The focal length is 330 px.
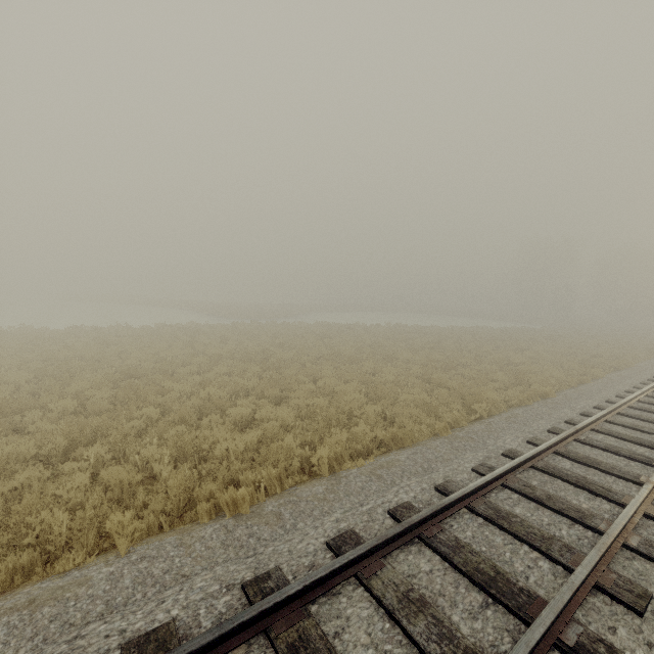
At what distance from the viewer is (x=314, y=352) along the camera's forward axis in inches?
669

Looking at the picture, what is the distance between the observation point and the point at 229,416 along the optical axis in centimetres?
888

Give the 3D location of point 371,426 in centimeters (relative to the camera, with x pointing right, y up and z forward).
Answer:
(118, -264, 865)

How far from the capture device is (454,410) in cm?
1009

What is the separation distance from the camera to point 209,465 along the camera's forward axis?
6.55m

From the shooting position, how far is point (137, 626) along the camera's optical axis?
3.01 meters

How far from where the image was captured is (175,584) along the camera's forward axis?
362 cm

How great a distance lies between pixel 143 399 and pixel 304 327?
66.5ft

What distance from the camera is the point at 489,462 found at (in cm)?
629

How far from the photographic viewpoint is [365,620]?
3.16 metres

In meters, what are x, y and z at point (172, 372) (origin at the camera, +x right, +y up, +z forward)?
(-6.14, -1.80, 12.96)

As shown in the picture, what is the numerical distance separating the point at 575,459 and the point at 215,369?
11313 millimetres

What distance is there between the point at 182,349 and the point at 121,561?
14.7m

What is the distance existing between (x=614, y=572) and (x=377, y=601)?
2846 mm

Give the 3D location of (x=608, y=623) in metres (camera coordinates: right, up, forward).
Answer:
(2.79, -2.95, 3.25)

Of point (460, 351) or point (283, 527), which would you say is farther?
point (460, 351)

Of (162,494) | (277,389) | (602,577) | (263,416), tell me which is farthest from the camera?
(277,389)

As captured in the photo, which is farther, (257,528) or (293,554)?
(257,528)

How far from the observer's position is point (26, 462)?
6.32 m

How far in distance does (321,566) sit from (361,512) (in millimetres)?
1123

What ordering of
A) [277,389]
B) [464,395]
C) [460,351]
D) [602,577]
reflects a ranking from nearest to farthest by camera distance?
[602,577] < [277,389] < [464,395] < [460,351]

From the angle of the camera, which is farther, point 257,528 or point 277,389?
point 277,389
